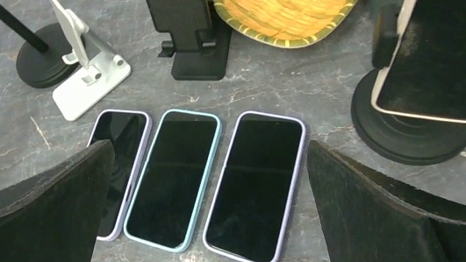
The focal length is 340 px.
How far away does the cream-cased phone sit from the point where this was shot? (in cm) Leave out the unit.
Answer:
17.6
How far is the black round-based phone stand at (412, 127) laterally from where the fingertips are? (in cm)
Answer:
right by 18.9
Work out how far the black round-based phone stand is from the camera's viewpoint. (in cm) Leave out the unit.
Answer:
31.8
how much to nudge the hand left or right for the cream-cased phone
(in cm)
Answer:
right by 12.0
